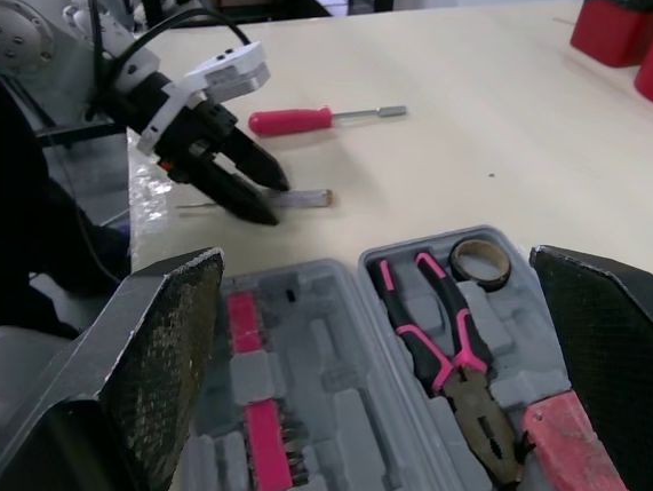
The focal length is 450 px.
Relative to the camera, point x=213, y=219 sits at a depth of 36.6 centimeters.
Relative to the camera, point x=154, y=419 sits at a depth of 6.5 centimeters.
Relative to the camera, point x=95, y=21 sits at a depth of 28.2 centimeters.
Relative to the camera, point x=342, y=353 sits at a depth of 26.9 centimeters.
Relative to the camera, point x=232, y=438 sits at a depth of 22.8 centimeters.
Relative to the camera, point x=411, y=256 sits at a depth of 32.1 centimeters.
